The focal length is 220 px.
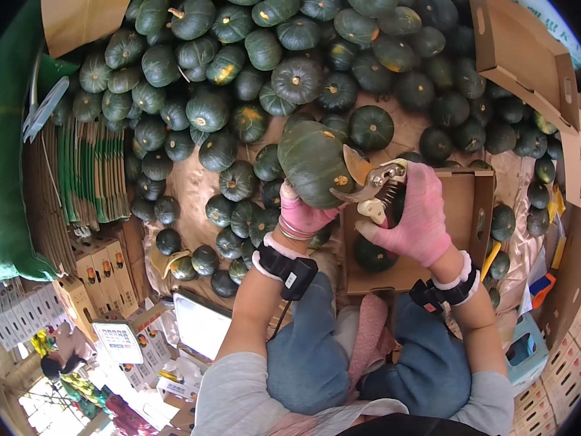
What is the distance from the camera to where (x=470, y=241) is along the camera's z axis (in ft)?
1.377

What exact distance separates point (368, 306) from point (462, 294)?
0.277 metres

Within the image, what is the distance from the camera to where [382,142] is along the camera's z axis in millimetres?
439

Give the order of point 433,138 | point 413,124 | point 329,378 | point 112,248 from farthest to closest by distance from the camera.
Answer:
point 112,248, point 413,124, point 433,138, point 329,378

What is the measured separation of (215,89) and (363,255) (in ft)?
1.743

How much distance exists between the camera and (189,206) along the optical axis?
2.146 ft

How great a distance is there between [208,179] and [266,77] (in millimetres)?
332

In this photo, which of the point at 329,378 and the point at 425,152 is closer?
the point at 329,378

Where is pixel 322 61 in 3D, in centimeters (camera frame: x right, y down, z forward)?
(7.8, -36.7, 42.4)

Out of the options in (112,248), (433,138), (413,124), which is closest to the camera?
(433,138)

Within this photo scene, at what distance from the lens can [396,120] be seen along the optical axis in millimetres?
458

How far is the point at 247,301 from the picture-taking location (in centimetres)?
32.9

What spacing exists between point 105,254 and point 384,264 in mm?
831

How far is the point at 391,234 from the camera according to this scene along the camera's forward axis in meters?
0.252

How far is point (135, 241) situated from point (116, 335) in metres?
0.379

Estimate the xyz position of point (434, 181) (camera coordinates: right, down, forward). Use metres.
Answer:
(0.191, -0.049, 0.248)

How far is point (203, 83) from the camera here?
0.476 meters

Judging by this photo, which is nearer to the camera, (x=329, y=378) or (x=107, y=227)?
(x=329, y=378)

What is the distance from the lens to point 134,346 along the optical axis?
19.60 inches

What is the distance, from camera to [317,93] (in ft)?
1.347

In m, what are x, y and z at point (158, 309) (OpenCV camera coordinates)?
(-0.507, 0.352, 0.698)

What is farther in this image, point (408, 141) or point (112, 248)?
point (112, 248)

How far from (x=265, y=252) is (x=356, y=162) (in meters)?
0.196
